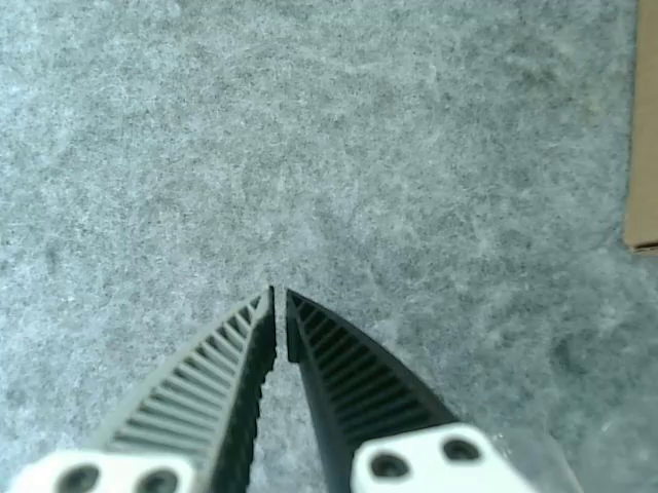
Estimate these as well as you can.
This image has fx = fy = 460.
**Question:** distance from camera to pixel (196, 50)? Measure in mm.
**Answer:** ~209 mm

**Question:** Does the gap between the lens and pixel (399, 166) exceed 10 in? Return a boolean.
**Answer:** false

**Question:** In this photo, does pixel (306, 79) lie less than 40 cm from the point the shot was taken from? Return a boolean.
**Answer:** true

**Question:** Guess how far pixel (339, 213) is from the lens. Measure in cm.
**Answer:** ~19.1 cm

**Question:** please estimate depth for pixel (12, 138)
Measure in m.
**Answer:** ~0.207 m

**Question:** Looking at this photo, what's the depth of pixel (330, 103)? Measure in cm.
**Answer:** ~20.0 cm

